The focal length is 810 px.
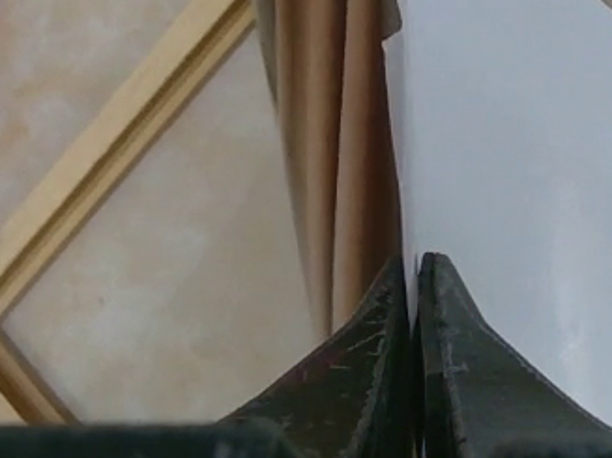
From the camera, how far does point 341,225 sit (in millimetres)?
305

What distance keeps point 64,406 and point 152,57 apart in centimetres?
15.8

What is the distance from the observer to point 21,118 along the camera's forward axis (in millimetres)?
391

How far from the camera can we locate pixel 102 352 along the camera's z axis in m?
0.375

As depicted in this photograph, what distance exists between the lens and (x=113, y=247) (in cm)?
37.3

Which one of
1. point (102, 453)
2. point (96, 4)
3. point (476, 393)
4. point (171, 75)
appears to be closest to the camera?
point (102, 453)

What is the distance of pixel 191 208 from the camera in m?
0.358

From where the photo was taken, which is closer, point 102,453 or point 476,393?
point 102,453

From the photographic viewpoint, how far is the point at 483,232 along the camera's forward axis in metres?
0.285

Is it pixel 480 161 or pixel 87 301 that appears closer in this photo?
pixel 480 161

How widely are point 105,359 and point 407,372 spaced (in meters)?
0.294

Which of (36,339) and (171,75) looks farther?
(36,339)

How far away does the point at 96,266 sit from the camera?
0.376 metres

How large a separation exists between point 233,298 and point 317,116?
92 mm

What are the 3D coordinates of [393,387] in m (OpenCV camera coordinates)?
(0.010, 0.018, 0.095)

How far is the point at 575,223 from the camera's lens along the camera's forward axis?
276 millimetres

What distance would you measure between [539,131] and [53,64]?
227 millimetres

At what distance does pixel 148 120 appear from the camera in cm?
35.5

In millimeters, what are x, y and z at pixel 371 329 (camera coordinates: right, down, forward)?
(9, 13, 106)

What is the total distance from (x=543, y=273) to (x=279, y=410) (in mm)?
215

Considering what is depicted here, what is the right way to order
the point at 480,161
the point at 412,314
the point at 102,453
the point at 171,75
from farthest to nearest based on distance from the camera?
the point at 171,75 > the point at 480,161 > the point at 412,314 > the point at 102,453

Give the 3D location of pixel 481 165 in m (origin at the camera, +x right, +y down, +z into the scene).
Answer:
(0.063, -0.023, 0.285)
